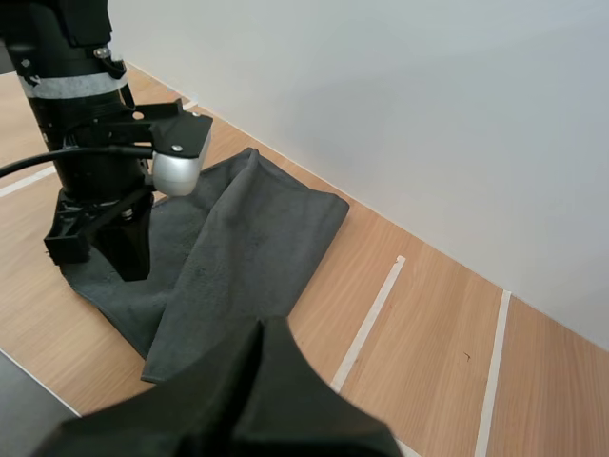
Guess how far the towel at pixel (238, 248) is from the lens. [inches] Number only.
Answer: 18.3
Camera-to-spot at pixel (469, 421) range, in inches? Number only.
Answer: 15.9
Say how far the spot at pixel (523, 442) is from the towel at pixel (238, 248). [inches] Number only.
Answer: 15.6
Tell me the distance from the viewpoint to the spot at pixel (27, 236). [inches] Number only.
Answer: 15.8
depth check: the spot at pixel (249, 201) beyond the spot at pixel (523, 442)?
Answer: Yes.
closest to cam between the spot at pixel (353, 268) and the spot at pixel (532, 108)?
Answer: spot at pixel (532, 108)
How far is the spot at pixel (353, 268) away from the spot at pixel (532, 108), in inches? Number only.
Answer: 11.2
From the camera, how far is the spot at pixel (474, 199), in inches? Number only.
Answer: 19.8
